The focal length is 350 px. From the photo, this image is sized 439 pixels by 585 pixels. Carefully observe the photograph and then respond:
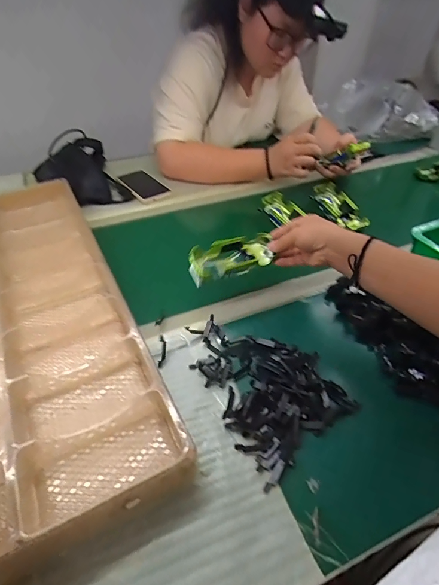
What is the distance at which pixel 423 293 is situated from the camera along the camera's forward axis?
15.16 inches

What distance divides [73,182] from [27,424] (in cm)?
51.3

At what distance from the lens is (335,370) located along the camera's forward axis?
442mm

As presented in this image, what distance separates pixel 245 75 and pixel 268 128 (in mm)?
159

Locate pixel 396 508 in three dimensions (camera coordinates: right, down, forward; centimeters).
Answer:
(17.1, 20.9, 33.5)

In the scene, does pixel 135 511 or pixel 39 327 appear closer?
pixel 135 511

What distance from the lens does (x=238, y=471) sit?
0.351 m

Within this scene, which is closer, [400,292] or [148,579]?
[148,579]

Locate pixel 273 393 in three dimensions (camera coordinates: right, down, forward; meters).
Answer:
(0.063, 0.118, 0.405)

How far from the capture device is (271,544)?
309mm

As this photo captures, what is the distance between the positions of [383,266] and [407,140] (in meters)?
0.849

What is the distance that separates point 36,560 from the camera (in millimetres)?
278

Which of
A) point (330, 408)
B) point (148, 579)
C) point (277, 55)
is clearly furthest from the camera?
point (277, 55)

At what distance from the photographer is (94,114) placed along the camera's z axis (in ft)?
5.329

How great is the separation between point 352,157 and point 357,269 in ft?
1.229

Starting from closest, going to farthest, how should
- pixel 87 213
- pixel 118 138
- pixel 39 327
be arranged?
pixel 39 327
pixel 87 213
pixel 118 138

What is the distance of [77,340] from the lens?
474mm

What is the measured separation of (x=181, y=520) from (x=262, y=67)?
927 mm

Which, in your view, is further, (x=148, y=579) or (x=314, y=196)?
(x=314, y=196)

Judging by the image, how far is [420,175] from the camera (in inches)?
34.52

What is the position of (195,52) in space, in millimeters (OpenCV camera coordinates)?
(-55, -549, 789)

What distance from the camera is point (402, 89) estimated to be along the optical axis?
3.410 feet

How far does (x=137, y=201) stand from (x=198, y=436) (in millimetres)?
544
